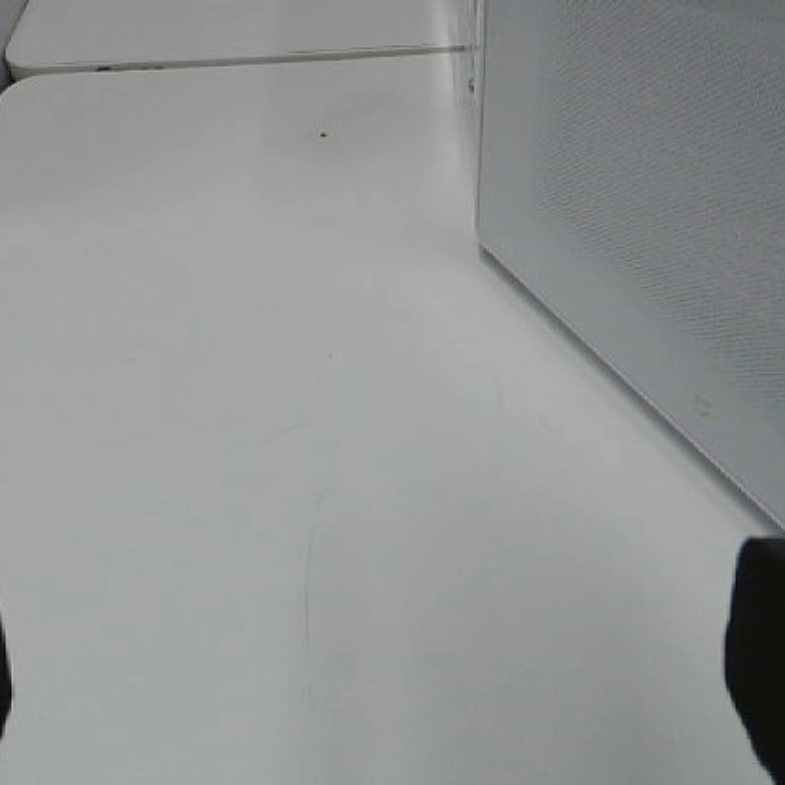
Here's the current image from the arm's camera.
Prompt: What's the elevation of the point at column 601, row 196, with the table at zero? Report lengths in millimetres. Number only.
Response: 98

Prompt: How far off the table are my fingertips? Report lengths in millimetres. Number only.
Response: 250

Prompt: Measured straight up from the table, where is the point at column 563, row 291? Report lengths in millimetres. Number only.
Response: 26

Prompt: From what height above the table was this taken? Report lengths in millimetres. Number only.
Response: 362

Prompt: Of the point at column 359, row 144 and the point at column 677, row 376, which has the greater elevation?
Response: point at column 677, row 376

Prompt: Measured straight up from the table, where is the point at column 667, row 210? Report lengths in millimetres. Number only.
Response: 114

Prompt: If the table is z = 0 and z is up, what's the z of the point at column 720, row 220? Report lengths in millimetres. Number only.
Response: 126

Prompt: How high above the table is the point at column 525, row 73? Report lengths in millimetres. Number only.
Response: 129

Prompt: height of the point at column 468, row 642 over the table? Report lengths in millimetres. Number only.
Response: 0

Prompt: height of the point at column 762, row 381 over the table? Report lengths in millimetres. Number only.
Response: 70

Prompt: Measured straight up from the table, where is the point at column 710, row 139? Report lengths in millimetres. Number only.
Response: 154

